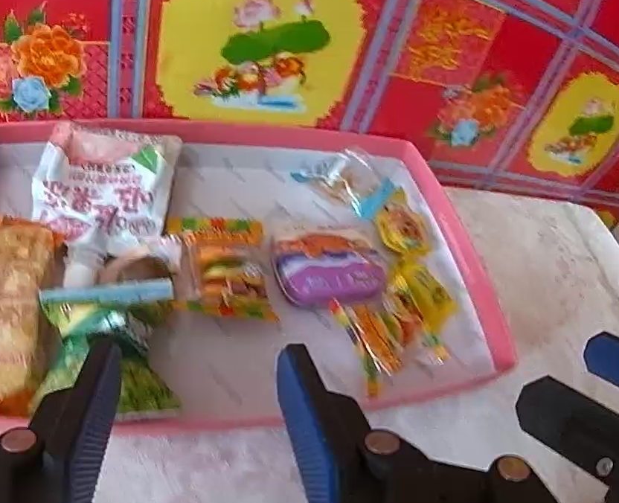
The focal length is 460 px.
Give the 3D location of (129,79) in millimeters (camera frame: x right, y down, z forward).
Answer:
(-96, -96, 224)

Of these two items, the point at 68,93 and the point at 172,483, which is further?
the point at 68,93

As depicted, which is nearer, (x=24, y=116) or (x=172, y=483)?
(x=172, y=483)

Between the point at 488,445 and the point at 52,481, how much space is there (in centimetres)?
22.4

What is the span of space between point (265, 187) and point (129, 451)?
175 millimetres

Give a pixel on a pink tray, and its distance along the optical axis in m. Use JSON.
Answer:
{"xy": [475, 280], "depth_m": 0.254}

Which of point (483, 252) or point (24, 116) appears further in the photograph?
point (483, 252)

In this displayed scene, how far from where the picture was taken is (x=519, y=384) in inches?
9.98

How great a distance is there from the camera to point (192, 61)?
0.226 metres

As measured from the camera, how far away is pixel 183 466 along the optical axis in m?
0.168

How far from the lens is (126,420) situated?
15.1 centimetres

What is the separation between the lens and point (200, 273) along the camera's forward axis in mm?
203

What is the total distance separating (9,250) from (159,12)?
0.141 meters

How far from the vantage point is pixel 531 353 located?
272 mm

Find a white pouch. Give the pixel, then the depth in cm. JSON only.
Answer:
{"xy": [103, 190], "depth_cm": 20.5}

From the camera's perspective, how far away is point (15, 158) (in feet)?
0.730

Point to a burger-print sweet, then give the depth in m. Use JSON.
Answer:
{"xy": [226, 276], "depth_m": 0.207}

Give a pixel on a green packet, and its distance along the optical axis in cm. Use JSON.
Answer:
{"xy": [143, 383], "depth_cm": 15.8}

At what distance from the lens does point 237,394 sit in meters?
0.195

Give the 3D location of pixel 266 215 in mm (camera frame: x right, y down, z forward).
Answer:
(-25, -21, 266)

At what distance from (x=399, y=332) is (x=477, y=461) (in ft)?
0.279

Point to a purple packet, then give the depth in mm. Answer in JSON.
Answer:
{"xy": [326, 276], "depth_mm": 230}
